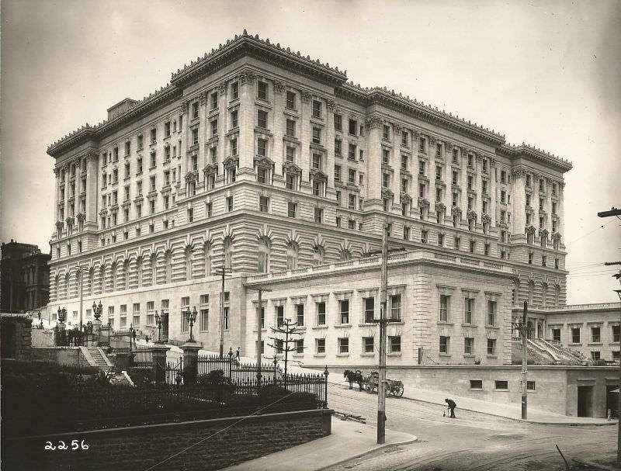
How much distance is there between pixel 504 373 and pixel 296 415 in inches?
808

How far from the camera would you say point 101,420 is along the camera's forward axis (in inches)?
925

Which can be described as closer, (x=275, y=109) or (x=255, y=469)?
(x=255, y=469)

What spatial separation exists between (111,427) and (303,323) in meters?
34.4

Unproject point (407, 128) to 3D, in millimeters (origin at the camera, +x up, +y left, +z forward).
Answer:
(11096, -10011, 79812)

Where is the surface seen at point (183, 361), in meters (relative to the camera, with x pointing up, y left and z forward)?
(-6.23, 6.25, 37.94)

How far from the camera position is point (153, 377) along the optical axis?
3653cm

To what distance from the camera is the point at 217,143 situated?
215 ft

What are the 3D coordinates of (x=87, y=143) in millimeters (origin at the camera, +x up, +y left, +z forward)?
(8002, 19334, 66750)

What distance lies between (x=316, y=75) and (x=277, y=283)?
743 inches

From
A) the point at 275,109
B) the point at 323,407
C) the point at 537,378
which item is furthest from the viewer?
the point at 275,109

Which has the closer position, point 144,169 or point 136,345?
point 136,345

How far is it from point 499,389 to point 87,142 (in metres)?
40.9

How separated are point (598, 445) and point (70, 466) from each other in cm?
1966

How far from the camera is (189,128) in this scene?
67.9 m

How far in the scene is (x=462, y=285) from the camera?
53.8 metres

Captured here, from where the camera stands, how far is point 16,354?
3425 cm

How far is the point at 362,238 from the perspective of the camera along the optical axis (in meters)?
73.2

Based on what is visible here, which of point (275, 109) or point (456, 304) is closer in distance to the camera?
point (456, 304)

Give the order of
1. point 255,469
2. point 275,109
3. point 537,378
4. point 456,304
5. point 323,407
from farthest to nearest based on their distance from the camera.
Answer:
1. point 275,109
2. point 456,304
3. point 537,378
4. point 323,407
5. point 255,469

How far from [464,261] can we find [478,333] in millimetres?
5249

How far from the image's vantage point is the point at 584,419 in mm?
42031

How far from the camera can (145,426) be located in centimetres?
2439
